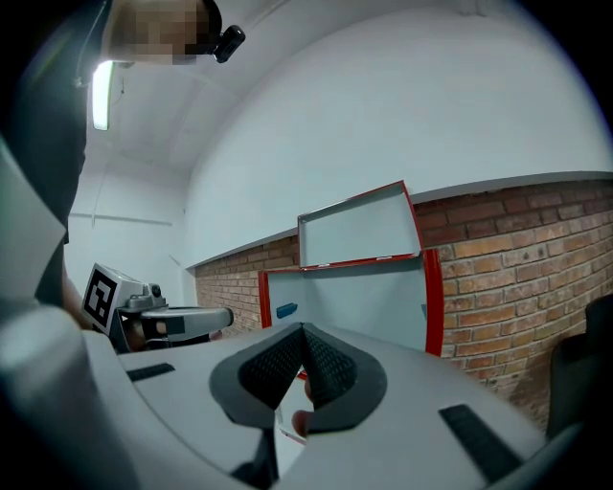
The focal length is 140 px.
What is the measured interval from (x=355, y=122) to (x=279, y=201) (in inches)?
17.39

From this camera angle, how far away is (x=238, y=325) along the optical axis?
3.673 feet

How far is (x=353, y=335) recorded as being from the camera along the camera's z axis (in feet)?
0.288

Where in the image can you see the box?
[354,297]

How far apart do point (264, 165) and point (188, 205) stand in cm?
187.6

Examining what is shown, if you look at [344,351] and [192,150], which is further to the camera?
[192,150]

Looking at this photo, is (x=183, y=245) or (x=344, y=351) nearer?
(x=344, y=351)

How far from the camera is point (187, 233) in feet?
5.556

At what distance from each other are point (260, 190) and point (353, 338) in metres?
0.765

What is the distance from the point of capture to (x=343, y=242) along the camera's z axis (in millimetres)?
432

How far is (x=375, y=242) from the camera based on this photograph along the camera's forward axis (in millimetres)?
374

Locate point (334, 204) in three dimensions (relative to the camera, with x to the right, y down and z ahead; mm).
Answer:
(91, -137, 455)

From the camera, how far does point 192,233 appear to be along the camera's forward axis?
151.4 cm

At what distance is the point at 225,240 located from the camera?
3.065ft

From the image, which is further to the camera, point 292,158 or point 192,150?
point 192,150

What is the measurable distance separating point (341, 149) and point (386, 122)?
0.180m

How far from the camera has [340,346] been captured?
72 mm

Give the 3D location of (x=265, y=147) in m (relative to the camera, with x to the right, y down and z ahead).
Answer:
(-0.226, -0.546, 0.694)
